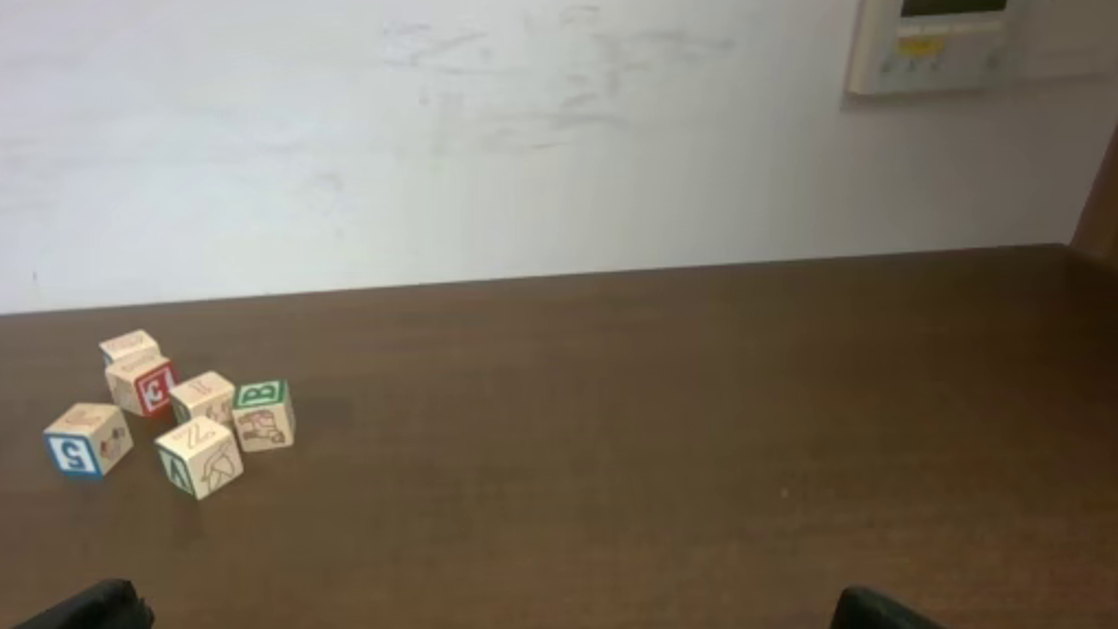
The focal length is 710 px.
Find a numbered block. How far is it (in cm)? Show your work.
Position in the image: (198, 452)
Edge pixels: (167, 475), (234, 438)
Apparent size = √((234 − 167)² + (475 − 438)²) = 77 px
Actual size ≈ 4.2 cm
Depth = focal length × actual size / apparent size = 710 × 4.2 / 77 = 38.7 cm
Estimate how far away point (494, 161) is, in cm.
58.3
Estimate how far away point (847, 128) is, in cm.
58.2
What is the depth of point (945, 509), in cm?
35.4
